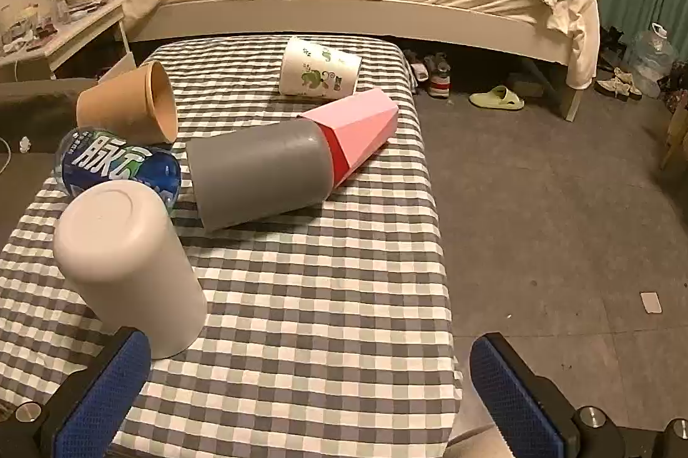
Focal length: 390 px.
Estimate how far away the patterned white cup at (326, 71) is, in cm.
41.0
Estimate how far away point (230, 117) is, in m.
0.407
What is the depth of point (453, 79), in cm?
148.4
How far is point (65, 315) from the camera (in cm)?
24.3
